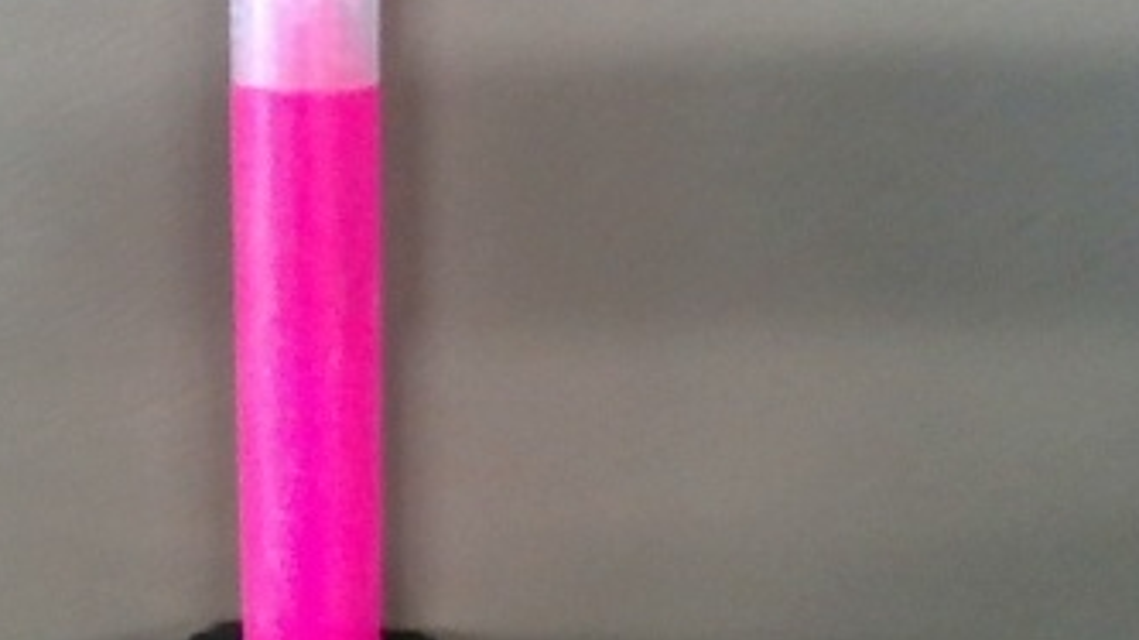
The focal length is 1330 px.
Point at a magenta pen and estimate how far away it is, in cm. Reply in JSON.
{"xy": [306, 408], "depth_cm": 13.5}
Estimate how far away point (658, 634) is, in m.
0.157
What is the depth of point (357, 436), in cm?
13.7
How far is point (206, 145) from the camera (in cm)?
14.6
